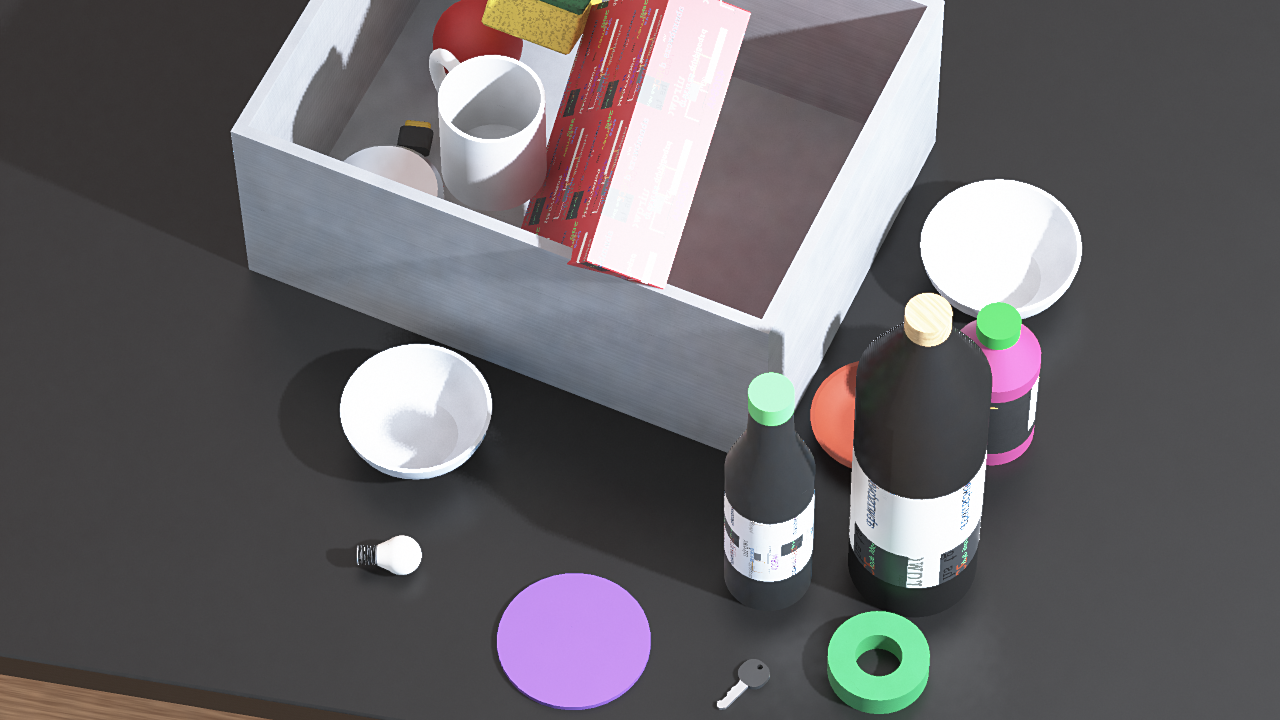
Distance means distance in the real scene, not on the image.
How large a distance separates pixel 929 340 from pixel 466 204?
43.4 cm

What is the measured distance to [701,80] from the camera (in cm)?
349.8

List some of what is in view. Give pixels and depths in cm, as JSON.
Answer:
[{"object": "mug", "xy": [490, 129], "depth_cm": 363.1}, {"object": "box", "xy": [635, 132], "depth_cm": 348.1}]

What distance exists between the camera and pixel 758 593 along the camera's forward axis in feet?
11.580

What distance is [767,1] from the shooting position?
12.102 feet

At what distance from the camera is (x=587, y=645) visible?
11.583 feet

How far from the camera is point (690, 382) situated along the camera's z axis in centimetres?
356.1

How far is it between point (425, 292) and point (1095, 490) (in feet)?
1.580

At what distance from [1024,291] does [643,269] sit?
0.334m

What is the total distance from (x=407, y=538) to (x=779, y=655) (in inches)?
10.43

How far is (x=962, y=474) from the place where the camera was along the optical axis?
11.165 feet

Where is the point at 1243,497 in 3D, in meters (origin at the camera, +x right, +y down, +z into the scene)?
(0.414, 0.094, 3.592)

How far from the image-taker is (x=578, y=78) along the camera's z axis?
3.621 metres

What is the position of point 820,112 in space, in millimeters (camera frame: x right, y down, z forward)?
(130, -178, 3766)

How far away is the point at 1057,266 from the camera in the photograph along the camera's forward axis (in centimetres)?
367.8
